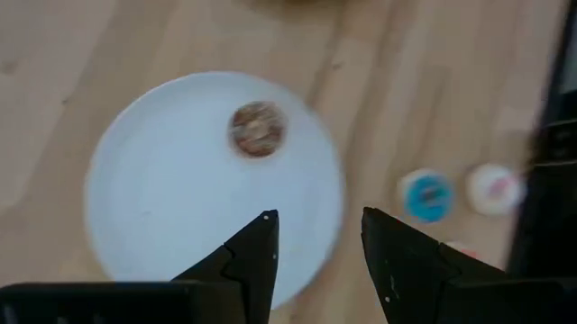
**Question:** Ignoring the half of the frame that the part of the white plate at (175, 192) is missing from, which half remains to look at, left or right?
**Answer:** Left.

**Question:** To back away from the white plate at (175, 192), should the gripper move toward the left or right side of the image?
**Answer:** Right.

